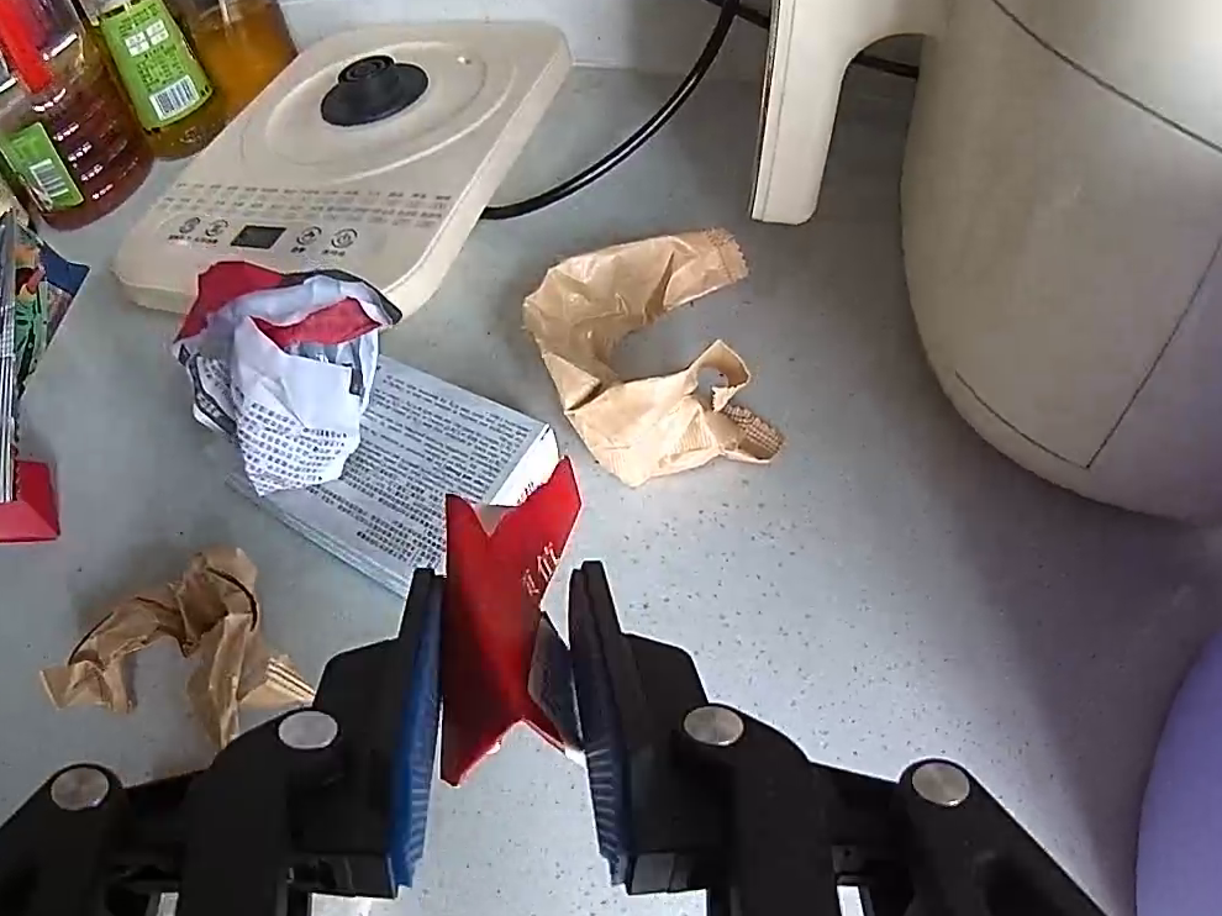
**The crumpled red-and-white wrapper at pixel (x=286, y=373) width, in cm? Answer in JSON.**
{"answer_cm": 6.3}

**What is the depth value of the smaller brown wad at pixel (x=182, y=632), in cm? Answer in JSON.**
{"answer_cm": 20.3}

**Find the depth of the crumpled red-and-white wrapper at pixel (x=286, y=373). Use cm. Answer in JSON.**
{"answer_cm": 19.4}

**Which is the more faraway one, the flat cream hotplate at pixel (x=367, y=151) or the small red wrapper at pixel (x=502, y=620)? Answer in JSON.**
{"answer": "flat cream hotplate"}

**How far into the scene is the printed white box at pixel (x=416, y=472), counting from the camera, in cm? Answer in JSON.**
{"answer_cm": 22.5}

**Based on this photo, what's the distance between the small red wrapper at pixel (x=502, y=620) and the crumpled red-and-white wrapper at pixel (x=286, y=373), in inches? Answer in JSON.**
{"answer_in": 4.0}

